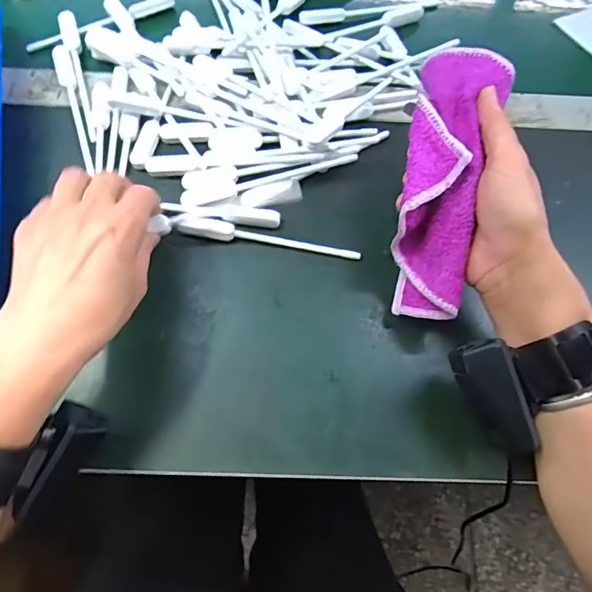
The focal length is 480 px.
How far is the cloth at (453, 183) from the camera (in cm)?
33.2
